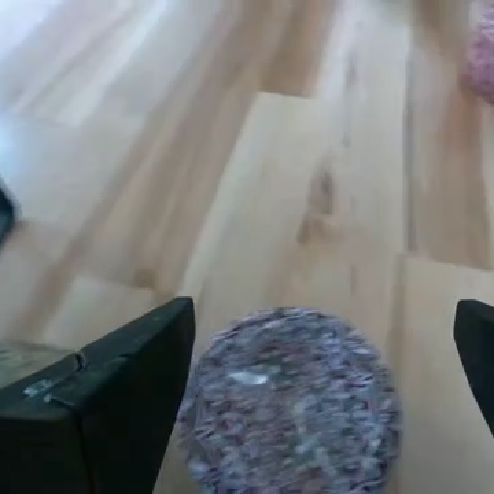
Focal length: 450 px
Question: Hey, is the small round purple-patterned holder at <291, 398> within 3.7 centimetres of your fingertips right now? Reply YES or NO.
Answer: YES

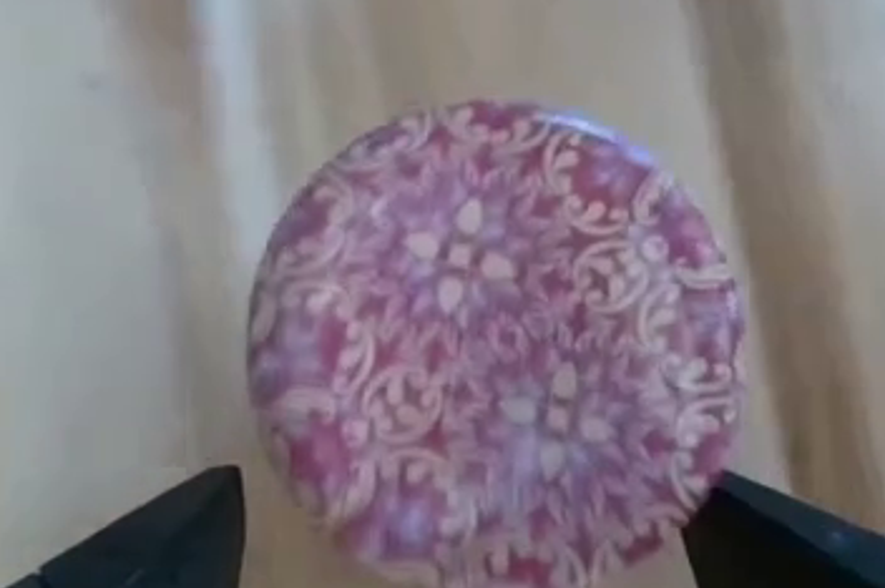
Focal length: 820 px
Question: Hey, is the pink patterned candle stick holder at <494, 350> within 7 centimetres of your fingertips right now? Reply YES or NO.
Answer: YES

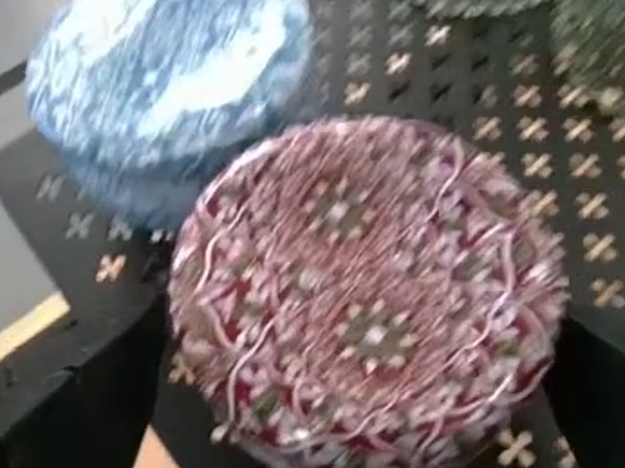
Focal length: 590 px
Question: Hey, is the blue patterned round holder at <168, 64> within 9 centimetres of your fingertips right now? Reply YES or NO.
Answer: YES

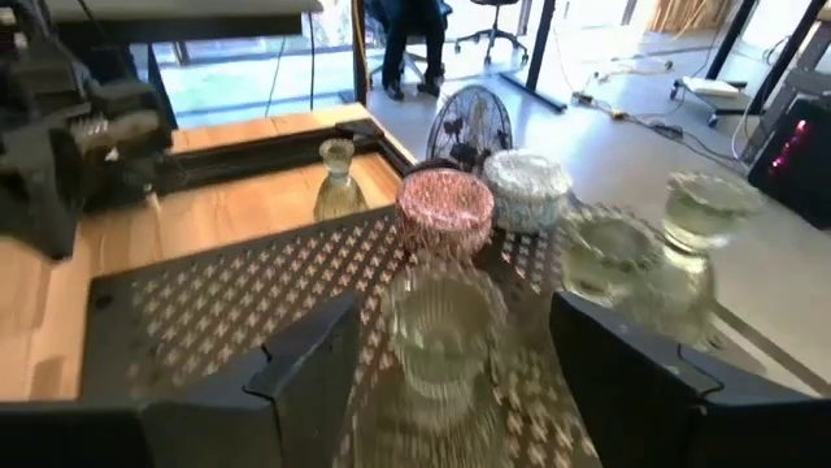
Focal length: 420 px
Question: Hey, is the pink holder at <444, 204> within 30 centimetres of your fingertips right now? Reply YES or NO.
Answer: YES

